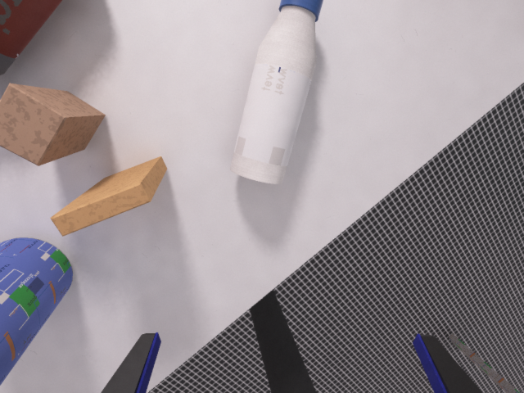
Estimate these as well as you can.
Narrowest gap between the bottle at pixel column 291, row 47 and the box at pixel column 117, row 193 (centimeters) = 5.1
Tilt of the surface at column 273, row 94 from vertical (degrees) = 69
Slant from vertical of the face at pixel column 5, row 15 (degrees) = 43
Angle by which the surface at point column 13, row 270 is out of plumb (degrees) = 0
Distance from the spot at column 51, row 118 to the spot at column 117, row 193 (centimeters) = 5.5
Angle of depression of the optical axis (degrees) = 69
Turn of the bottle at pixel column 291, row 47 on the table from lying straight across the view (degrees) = 75
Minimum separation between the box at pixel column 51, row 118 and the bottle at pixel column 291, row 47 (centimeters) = 10.1
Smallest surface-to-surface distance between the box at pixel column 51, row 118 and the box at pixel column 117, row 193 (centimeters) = 2.6
